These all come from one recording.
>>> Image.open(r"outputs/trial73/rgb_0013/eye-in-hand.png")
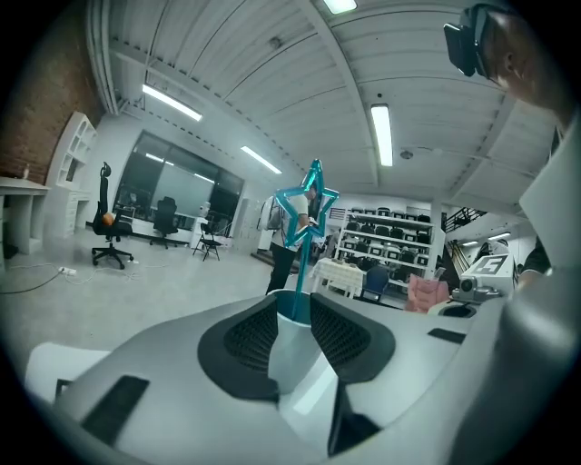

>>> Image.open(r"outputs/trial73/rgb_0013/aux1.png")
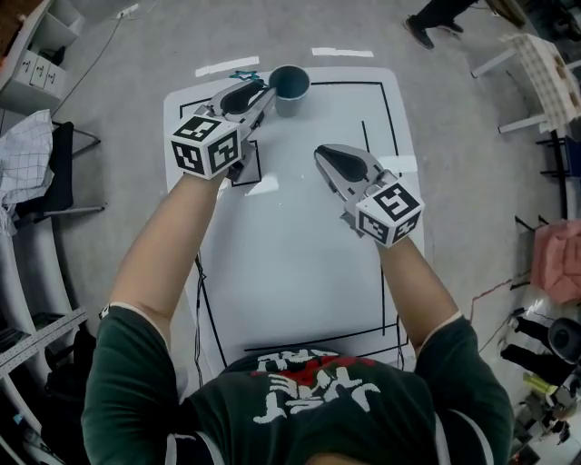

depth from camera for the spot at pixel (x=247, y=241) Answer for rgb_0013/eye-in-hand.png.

The spot at pixel (x=247, y=241) sits about 4.59 m away.

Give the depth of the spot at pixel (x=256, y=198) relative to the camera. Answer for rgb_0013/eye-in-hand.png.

I'd say 5.23 m.

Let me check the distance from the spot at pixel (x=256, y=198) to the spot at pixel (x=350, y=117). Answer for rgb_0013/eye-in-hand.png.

Somewhere around 4.29 m.

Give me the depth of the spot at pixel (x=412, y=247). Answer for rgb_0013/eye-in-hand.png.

Around 2.44 m.

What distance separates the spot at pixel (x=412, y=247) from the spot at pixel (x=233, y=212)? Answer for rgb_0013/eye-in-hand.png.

It comes to 5.36 m.

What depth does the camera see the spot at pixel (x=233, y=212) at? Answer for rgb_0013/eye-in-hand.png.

Close to 4.70 m.

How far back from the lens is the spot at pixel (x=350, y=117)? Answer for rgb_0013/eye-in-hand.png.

Close to 1.66 m.

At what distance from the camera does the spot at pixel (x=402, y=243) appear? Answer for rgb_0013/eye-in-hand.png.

The spot at pixel (x=402, y=243) sits about 2.53 m away.

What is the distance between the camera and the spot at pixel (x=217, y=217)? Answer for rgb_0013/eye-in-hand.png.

That's 4.26 m.

